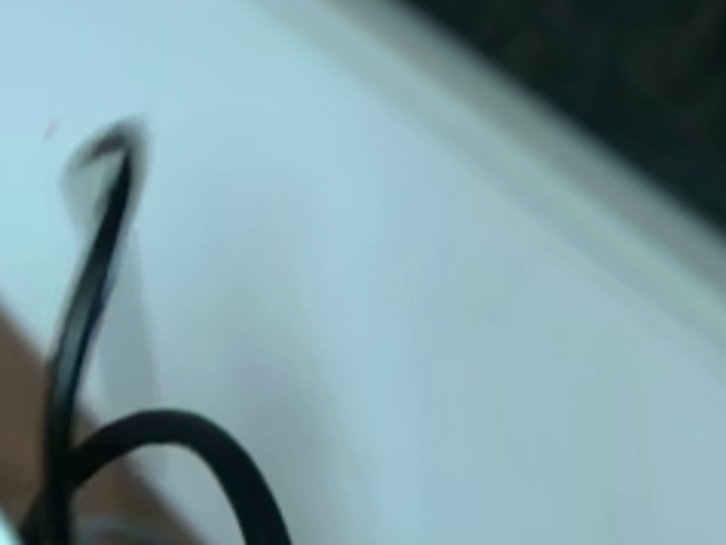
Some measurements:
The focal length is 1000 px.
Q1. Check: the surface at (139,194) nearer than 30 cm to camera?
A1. No

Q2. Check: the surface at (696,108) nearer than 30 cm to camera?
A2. No

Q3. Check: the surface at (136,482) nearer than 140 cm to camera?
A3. Yes

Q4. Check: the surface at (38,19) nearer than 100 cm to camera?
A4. Yes

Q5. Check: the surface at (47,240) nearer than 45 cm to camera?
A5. No

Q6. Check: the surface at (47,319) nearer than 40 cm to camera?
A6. No

